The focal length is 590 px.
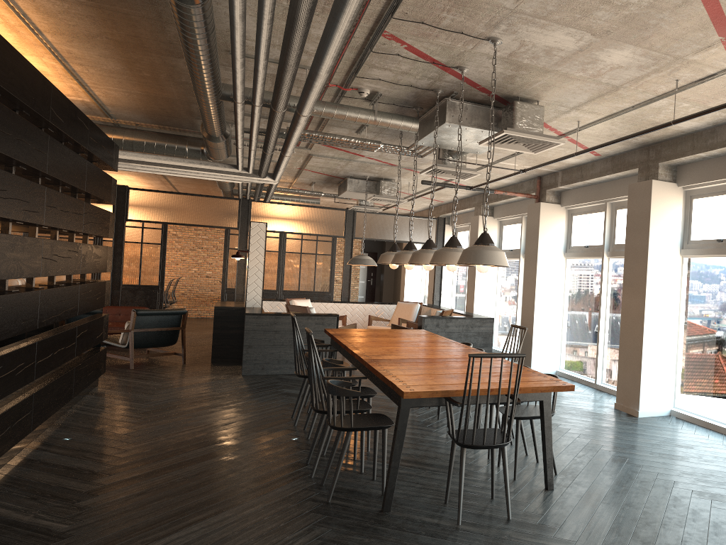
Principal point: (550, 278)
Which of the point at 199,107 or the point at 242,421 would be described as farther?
the point at 242,421

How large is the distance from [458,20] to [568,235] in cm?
574

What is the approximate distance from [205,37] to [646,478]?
4.21m

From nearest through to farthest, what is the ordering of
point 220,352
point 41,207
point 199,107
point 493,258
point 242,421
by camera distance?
1. point 493,258
2. point 41,207
3. point 199,107
4. point 242,421
5. point 220,352

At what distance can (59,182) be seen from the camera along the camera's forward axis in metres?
4.88

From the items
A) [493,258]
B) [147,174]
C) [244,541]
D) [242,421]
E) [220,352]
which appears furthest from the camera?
[147,174]

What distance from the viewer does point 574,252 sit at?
29.8 ft

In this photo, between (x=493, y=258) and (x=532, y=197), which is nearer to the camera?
(x=493, y=258)

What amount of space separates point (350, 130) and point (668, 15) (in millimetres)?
4534

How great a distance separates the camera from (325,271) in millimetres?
13181

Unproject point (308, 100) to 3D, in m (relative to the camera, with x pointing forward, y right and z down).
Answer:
(4.33, -1.77, -1.30)

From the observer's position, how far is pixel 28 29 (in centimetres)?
431

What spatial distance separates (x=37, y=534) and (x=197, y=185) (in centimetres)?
1136

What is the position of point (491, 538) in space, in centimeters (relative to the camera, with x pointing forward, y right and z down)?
(335, -33, 148)

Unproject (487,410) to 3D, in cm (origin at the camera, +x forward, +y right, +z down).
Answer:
(353, -37, 79)

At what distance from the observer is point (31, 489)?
369 centimetres

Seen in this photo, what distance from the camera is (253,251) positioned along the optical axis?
8864 millimetres

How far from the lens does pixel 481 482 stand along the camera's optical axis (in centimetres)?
424

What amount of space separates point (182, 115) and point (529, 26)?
4.90m

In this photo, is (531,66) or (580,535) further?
(531,66)

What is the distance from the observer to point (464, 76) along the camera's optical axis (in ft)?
15.2

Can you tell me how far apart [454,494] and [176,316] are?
6.46m

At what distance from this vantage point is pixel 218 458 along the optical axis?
14.6ft
